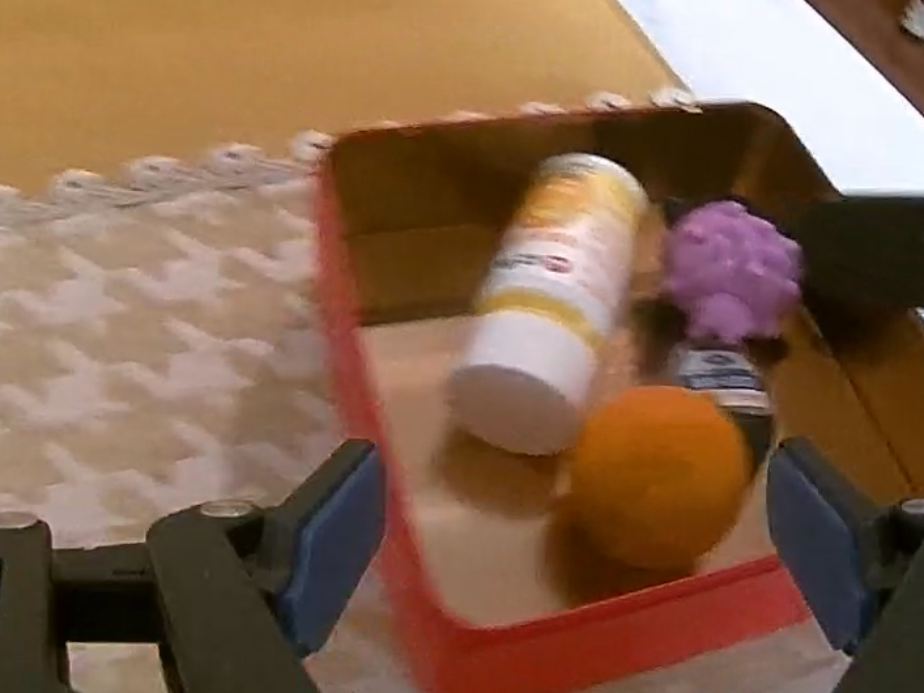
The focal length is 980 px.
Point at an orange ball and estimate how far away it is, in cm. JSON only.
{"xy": [656, 472], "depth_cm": 26.9}
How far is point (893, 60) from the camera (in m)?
2.021
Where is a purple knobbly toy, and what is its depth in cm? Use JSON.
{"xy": [729, 271], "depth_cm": 33.7}
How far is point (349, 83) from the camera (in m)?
0.445
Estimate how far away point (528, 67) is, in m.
0.479
